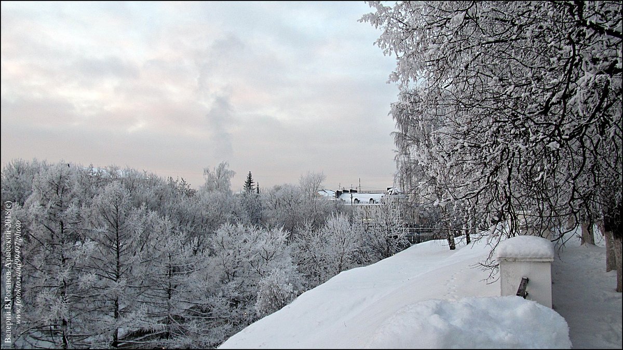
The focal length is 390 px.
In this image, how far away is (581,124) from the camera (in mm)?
4109

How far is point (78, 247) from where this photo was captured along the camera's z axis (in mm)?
16922

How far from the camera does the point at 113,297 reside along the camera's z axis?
17.3 m

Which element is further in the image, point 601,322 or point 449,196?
point 449,196

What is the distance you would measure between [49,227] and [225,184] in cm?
2447

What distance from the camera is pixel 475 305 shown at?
10.9 feet

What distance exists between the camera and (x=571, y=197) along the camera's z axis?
4117 millimetres

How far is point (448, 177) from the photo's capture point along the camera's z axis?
5906mm

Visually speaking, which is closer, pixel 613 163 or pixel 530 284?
pixel 530 284

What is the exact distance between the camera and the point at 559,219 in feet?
16.3

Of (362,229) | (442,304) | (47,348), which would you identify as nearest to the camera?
(442,304)

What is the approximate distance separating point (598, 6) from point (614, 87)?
896mm

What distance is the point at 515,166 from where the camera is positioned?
4.77 meters

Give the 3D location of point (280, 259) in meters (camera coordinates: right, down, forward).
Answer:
(-1.82, 4.95, 23.08)

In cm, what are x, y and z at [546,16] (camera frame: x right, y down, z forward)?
(275, -185, 459)

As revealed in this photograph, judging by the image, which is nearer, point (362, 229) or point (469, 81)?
point (469, 81)

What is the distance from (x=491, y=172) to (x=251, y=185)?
56640mm

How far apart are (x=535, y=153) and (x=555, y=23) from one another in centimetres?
154

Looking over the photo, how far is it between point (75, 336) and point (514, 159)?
59.6 feet

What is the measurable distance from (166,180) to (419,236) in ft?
67.8

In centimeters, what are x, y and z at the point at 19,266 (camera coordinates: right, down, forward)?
(-1111, 348, 1495)

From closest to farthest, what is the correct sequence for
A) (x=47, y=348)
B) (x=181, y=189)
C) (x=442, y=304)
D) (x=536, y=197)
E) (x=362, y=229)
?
(x=442, y=304) < (x=536, y=197) < (x=47, y=348) < (x=362, y=229) < (x=181, y=189)

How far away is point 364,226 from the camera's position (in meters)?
26.8
